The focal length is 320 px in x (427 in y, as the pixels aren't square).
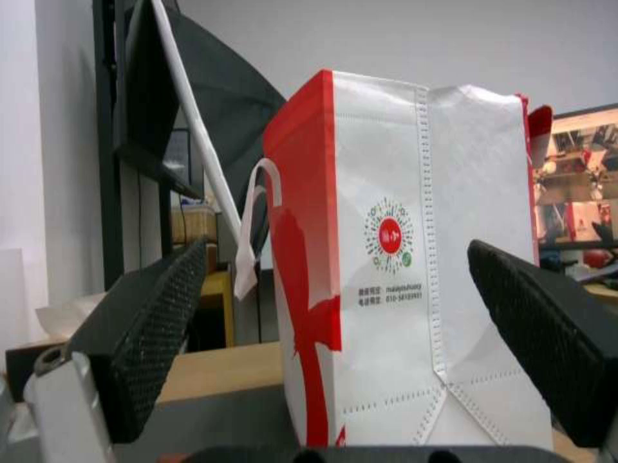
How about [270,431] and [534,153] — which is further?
[270,431]

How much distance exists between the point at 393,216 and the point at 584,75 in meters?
3.190

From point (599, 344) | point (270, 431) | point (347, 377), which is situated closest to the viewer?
point (599, 344)

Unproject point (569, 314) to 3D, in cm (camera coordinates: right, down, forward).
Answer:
(6.6, 1.6, 7.9)

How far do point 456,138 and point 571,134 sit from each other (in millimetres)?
1143

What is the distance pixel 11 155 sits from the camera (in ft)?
2.494

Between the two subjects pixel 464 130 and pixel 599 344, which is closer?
pixel 599 344

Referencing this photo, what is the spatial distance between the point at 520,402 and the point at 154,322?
316 mm

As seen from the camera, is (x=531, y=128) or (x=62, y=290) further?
(x=62, y=290)

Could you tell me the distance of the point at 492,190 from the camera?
11.18 inches

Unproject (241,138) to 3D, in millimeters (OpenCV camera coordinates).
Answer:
(-231, -238, 1056)

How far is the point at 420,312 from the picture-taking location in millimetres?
256

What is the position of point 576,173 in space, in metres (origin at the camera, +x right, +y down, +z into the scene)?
(0.912, -0.153, 1.068)

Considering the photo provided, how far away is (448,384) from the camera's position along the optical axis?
26.0 centimetres

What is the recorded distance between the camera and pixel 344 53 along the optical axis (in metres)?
2.498

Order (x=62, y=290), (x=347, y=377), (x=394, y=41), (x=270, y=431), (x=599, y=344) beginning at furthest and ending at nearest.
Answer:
(x=394, y=41)
(x=62, y=290)
(x=270, y=431)
(x=347, y=377)
(x=599, y=344)

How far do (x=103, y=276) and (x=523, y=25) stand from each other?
121.35 inches

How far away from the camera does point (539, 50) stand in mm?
2482

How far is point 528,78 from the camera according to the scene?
248.9cm

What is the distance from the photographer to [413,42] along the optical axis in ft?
8.189

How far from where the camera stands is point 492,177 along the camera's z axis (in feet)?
0.934

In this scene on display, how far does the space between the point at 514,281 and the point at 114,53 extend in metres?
1.099

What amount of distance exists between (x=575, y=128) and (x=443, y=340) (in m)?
1.205
